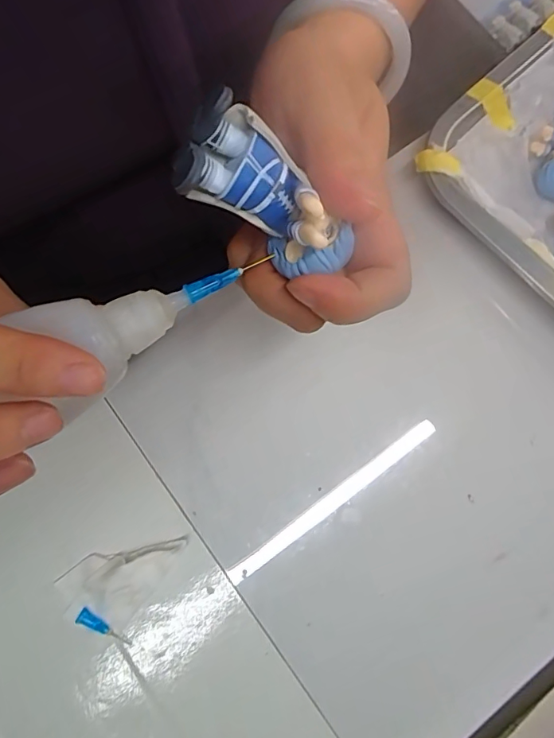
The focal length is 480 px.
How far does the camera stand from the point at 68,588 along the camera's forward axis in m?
0.248

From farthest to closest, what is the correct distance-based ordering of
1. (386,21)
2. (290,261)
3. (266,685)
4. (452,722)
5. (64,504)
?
1. (266,685)
2. (64,504)
3. (452,722)
4. (386,21)
5. (290,261)

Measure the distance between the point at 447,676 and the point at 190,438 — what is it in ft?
0.576

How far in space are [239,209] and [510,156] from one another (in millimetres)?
217

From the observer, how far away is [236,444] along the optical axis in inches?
10.41

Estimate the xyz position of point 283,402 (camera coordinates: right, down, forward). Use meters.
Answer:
(0.004, 0.019, 0.271)

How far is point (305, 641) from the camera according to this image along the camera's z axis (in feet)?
0.793

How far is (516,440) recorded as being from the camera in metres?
0.263

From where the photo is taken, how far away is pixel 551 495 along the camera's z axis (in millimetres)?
256

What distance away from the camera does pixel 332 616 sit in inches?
9.73

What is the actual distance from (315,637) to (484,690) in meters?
0.084

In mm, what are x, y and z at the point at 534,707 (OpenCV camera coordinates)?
(122, 160, 225)

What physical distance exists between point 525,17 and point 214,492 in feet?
2.201

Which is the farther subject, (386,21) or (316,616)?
(316,616)

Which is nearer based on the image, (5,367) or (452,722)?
(5,367)

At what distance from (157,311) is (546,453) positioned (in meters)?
0.228

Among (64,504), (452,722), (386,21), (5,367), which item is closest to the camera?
(5,367)

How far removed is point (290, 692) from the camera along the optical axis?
455mm

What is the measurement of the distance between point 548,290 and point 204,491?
215 mm

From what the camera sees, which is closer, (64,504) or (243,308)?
(243,308)

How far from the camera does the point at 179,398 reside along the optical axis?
265mm

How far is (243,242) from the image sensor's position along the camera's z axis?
0.173 m

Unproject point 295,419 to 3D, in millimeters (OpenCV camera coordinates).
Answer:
(11, 29, 270)
